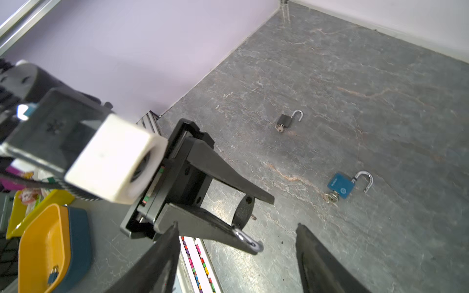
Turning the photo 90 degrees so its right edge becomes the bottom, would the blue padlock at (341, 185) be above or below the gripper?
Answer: below
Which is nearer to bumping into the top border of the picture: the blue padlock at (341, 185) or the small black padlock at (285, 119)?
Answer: the small black padlock
